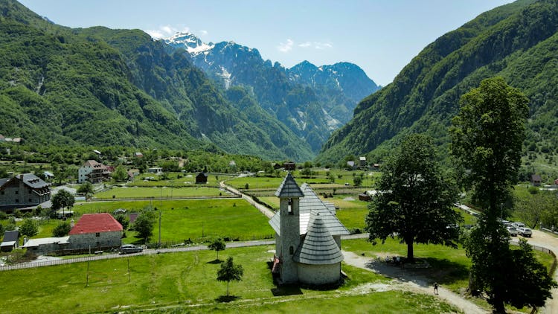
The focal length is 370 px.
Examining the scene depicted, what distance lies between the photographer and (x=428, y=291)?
1446 inches

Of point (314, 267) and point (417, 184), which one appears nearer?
point (314, 267)

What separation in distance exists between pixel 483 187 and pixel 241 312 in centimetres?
2430

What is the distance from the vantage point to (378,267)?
1770 inches

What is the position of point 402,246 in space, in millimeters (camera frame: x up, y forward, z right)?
(-13292, 55438, 18366)

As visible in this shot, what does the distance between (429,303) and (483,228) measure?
26.8 feet

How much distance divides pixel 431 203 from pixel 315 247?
57.3ft

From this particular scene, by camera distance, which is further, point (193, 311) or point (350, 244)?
point (350, 244)

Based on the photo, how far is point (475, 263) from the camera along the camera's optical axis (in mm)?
32844

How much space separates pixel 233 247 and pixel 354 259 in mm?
18806

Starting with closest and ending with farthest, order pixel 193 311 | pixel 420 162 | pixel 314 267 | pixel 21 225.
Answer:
pixel 193 311, pixel 314 267, pixel 420 162, pixel 21 225

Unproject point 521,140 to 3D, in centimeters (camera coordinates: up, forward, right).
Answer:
(147, 3291, 2138)

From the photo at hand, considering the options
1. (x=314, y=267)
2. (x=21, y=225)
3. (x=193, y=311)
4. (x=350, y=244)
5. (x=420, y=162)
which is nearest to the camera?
(x=193, y=311)

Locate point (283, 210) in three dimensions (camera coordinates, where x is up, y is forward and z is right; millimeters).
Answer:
(-5677, 39906, 437)

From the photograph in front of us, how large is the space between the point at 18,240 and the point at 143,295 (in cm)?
3465

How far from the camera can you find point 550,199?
72125 mm

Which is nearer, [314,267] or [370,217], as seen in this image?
[314,267]

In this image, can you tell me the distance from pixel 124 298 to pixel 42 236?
37.2 meters

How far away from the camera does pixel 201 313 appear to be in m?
31.1

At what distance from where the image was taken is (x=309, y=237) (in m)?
39.3

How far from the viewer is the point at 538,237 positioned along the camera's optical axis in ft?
197

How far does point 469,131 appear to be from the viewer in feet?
115

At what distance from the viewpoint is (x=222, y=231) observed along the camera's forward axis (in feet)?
228
